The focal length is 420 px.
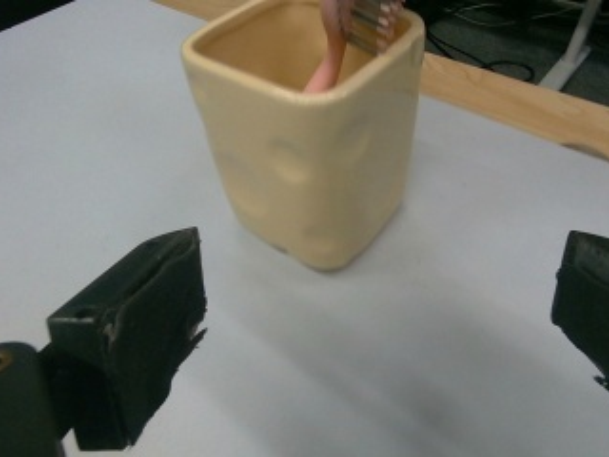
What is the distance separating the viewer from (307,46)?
0.711ft

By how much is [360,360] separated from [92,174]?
22.5 cm

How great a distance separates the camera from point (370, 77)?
5.78 inches

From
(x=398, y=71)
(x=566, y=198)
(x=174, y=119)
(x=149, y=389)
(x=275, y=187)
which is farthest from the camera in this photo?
(x=174, y=119)

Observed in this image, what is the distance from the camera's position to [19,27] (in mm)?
460

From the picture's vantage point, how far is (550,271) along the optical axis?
0.693ft

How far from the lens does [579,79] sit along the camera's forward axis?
4.375 feet

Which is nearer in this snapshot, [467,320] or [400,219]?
[467,320]

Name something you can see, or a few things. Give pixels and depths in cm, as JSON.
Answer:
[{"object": "brush handle", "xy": [330, 58], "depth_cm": 17.1}, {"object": "cup", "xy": [309, 143], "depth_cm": 15.2}]

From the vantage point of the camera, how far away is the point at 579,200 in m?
0.239

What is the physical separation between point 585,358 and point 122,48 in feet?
1.472

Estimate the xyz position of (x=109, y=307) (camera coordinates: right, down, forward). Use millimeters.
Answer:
(-28, 12, 63)

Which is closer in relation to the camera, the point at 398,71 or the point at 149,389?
the point at 149,389

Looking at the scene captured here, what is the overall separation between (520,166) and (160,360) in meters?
0.260

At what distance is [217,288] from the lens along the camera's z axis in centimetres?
22.7

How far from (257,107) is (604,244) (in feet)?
0.386

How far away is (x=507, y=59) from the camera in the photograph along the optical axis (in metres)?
1.454

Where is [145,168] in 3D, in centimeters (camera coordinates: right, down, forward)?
(-11.0, -4.2, 29.6)
